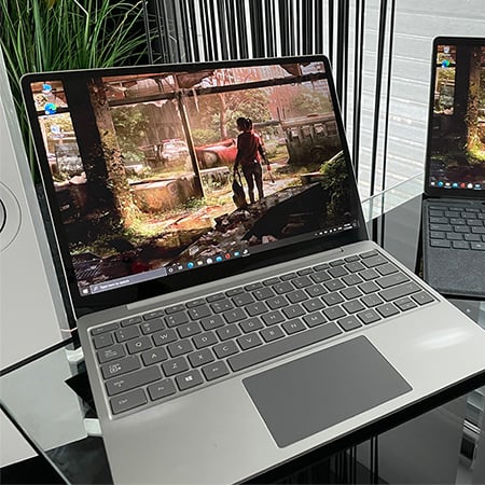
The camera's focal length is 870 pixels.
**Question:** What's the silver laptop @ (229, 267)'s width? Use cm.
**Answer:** approximately 26.2 cm

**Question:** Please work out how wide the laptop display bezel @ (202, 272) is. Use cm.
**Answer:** approximately 25.6 cm

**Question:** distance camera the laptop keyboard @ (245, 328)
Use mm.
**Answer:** approximately 683 mm

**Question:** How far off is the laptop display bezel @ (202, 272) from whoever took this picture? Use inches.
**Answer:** approximately 28.8 in

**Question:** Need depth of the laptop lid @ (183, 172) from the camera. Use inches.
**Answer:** approximately 28.4 in

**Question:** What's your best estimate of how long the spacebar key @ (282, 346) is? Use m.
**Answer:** approximately 0.089 m

